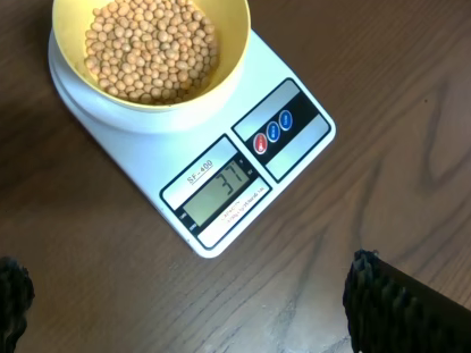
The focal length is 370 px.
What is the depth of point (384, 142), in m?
0.316
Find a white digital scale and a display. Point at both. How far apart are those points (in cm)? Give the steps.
White digital scale: at (211, 161), depth ≈ 26.9 cm
Display: at (228, 181), depth ≈ 27.0 cm
Offset across the image ≈ 1.9 cm
Depth offset = 27.0 − 26.9 = 0.1 cm
Distance = √(offset across the image² + depth offset²) = √(1.9² + 0.1²) = 1.9 cm
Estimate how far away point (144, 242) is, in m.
0.269
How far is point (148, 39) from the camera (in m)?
0.254
